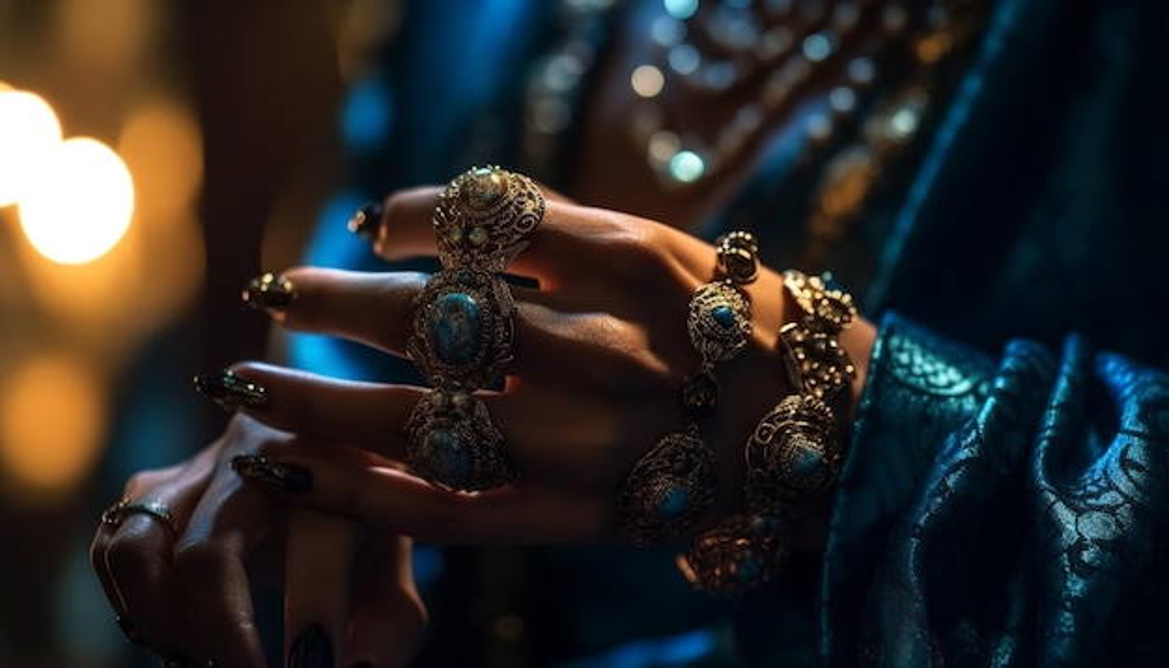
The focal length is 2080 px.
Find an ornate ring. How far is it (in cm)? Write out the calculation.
Location: (462, 329)
Endpoints: (449, 389), (475, 269)
Size in the image = √((475 - 449)² + (389 - 269)²) = 123 px
Physical size ≈ 3.1 cm
Depth = focal length · physical size / size in the image = 2080 · 3.1 / 123 = 52.4 cm
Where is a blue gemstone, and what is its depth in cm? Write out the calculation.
Location: (456, 329)
Endpoints: (454, 293), (458, 366)
Size in the image = √((458 - 454)² + (366 - 293)²) = 73 px
Physical size ≈ 1.8 cm
Depth = focal length · physical size / size in the image = 2080 · 1.8 / 73 = 51.3 cm
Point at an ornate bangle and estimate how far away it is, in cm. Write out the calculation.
Location: (783, 446)
Endpoints: (731, 588), (839, 290)
Size in the image = √((839 - 731)² + (588 - 290)²) = 317 px
Physical size ≈ 8.6 cm
Depth = focal length · physical size / size in the image = 2080 · 8.6 / 317 = 56.4 cm
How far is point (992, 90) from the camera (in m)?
0.674
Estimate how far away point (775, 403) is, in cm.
55.2
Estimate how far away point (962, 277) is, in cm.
67.5
